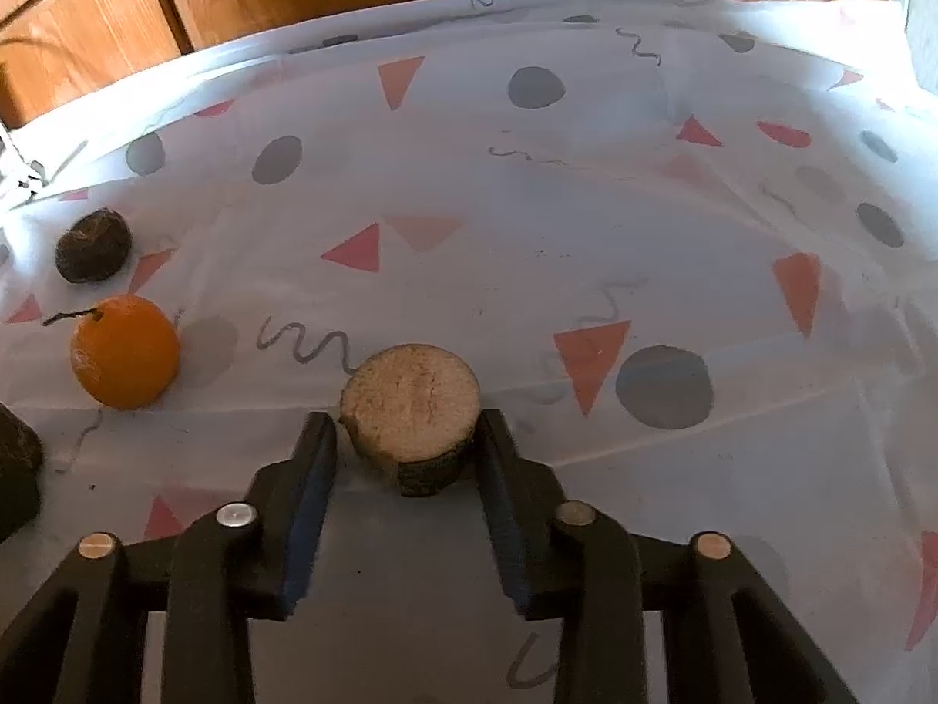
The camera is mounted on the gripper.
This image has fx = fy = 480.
Query: From the viewpoint of someone looking out from the camera, is the dark round fruit @ column 94, row 248 on their right or left?
Result: Left
Query: In image pixel coordinates, with x growing rightward, does the pale cut cylinder @ column 411, row 408 have a larger x value than the yellow-brown round fruit @ column 124, row 345?
Result: Yes
Query: Which appears later when sweeping across the photo from right to left, the pale cut cylinder @ column 411, row 408 or the dark round fruit @ column 94, row 248?
Result: The dark round fruit
Query: If pixel rows were numbered from the bottom of the photo upward, which of the dark round fruit @ column 94, row 248 or the pale cut cylinder @ column 411, row 408 would sit on a higher-numbered row?
Result: The dark round fruit
Query: For an observer way out past the dark round fruit @ column 94, row 248 and the pale cut cylinder @ column 411, row 408, facing the camera, which would be the foreground object, the dark round fruit @ column 94, row 248 or the pale cut cylinder @ column 411, row 408?
Result: The dark round fruit
